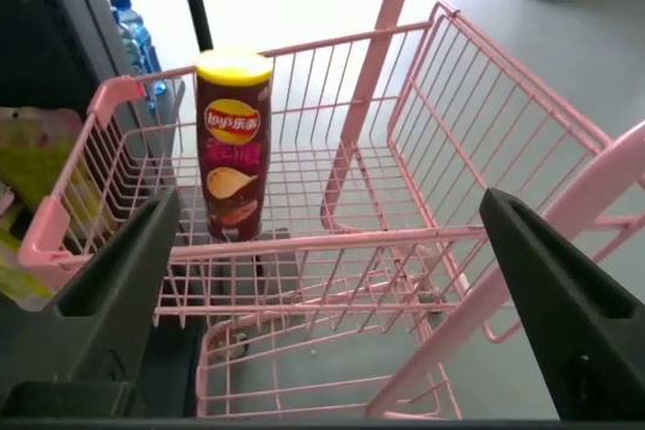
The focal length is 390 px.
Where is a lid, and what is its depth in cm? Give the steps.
Position in the image: (229, 67)
Opposite edges: (195, 66), (271, 69)
Size in pixels = sqrt((271 - 195)^2 + (69 - 66)^2) = 76 px
True size ≈ 6.3 cm
Depth = focal length * true size / size in pixels = 390 * 6.3 / 76 = 32.3 cm
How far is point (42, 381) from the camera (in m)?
0.06
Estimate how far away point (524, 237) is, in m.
0.10
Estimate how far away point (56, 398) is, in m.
0.06
